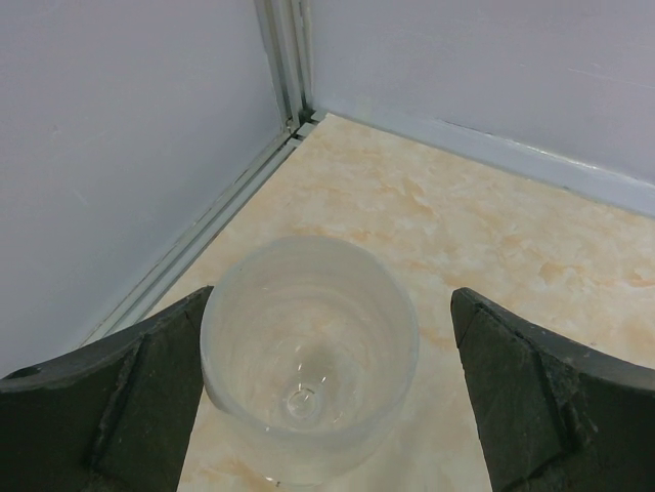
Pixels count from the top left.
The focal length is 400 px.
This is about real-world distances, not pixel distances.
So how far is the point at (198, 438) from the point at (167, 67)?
28.2 cm
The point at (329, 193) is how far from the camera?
37.6 cm
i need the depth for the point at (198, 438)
26.0 cm
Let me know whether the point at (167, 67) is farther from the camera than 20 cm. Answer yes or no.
yes
